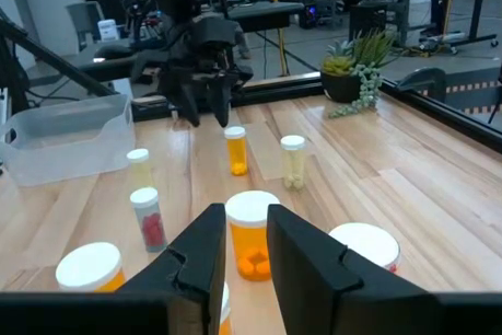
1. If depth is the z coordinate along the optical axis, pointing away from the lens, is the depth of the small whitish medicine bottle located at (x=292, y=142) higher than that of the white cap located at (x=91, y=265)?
Yes
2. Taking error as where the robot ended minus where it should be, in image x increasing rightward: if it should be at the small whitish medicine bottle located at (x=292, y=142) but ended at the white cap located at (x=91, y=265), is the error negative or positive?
Negative
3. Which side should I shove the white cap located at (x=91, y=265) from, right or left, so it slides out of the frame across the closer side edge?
Right
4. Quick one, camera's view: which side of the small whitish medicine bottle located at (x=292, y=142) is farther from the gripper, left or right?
Right
